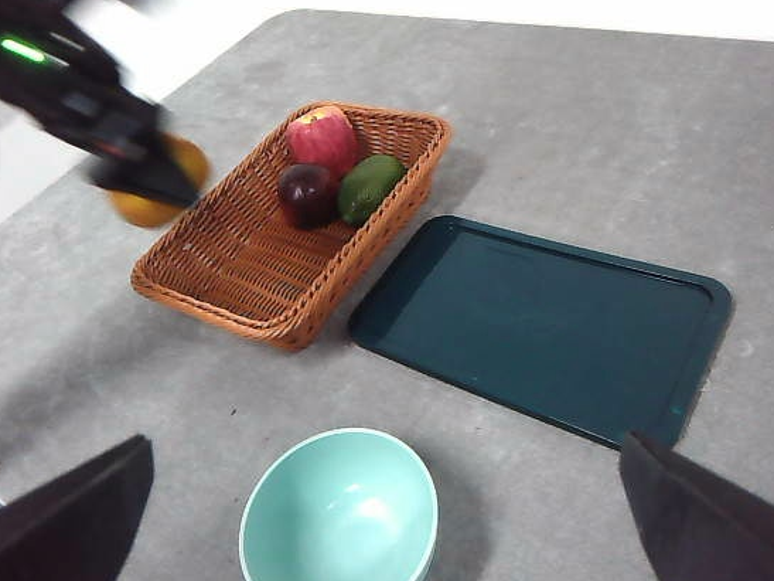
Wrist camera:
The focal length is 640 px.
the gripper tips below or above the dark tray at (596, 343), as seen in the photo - Below.
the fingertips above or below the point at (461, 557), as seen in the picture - Above.
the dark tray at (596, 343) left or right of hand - Right.
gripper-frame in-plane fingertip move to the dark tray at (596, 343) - 0.157 metres right, then 0.131 metres down.
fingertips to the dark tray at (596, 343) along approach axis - 0.329 metres.
